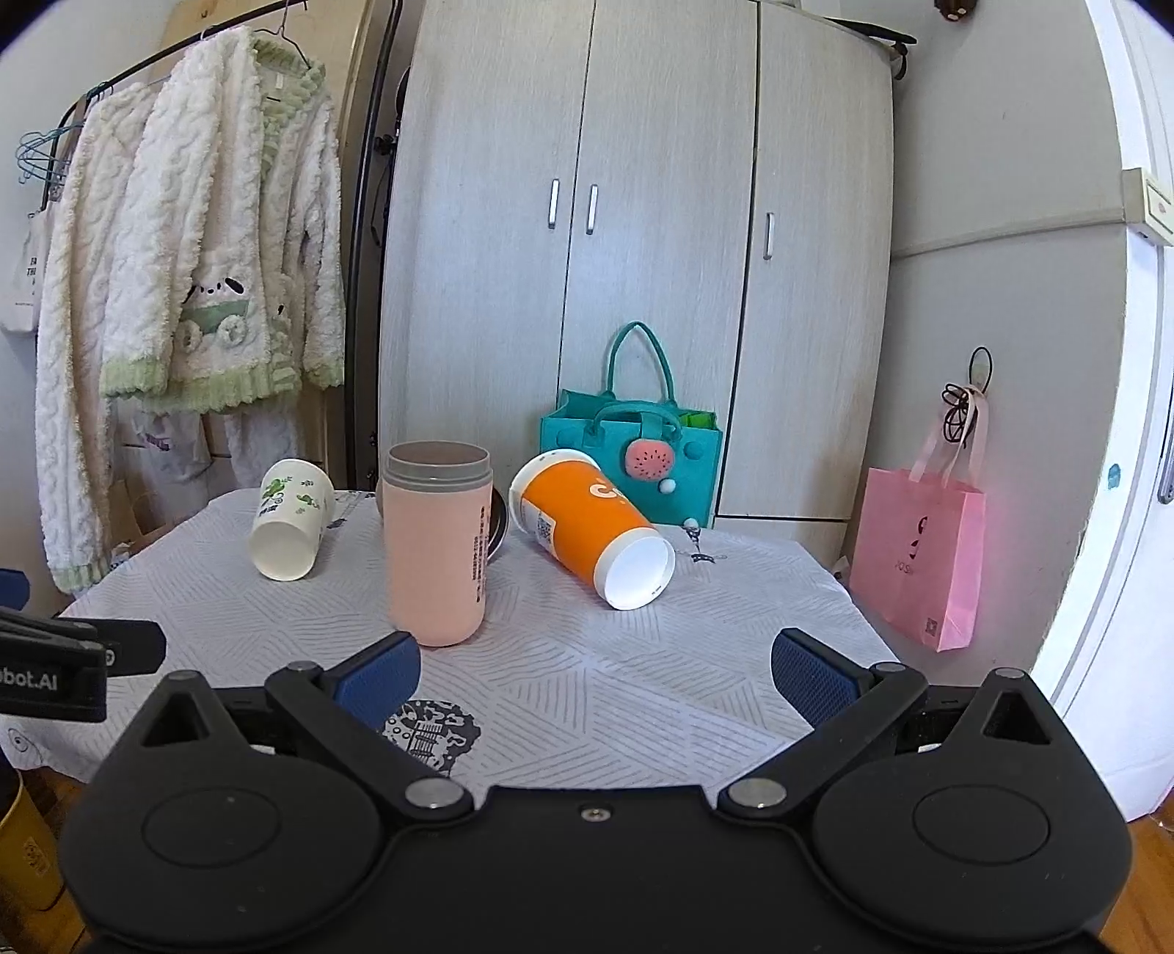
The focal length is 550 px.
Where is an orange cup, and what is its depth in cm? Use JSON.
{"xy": [564, 501], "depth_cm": 41.0}
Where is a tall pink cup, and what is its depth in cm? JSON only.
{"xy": [438, 485], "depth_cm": 27.0}
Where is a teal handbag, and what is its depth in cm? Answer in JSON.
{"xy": [658, 452], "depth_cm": 85.4}
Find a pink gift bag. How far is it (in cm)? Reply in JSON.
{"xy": [923, 521], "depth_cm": 81.6}
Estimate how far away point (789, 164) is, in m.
0.905
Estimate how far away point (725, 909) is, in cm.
3.9
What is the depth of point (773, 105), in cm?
85.5
